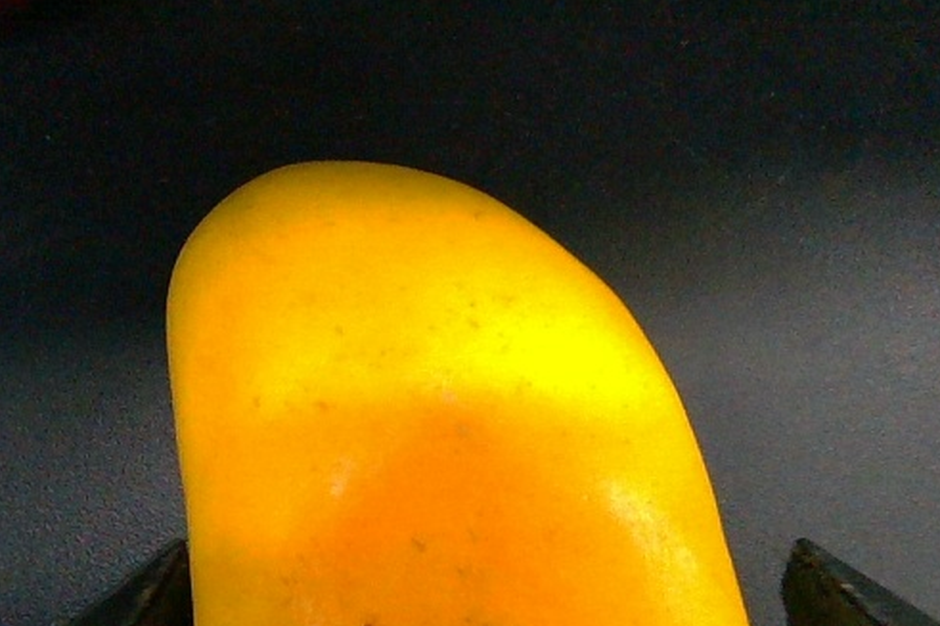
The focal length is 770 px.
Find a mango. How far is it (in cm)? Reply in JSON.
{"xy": [473, 623], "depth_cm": 7.0}
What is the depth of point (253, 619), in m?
0.073
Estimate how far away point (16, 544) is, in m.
0.118
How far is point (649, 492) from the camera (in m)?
0.075
